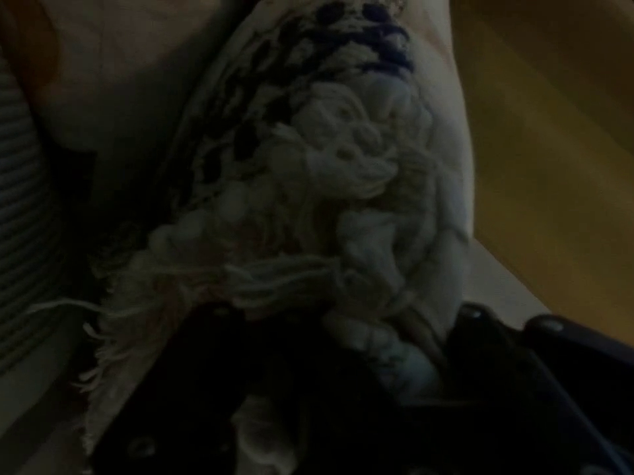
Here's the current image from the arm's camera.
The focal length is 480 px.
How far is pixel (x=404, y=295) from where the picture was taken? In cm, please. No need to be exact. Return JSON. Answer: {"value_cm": 12}
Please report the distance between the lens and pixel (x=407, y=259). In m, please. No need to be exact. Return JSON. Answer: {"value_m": 0.12}
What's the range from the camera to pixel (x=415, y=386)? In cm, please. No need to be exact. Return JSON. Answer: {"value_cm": 9}
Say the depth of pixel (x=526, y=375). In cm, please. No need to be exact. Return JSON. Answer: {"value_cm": 10}
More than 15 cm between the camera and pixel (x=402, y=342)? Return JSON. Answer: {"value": false}
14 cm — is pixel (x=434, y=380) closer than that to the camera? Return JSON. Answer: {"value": true}
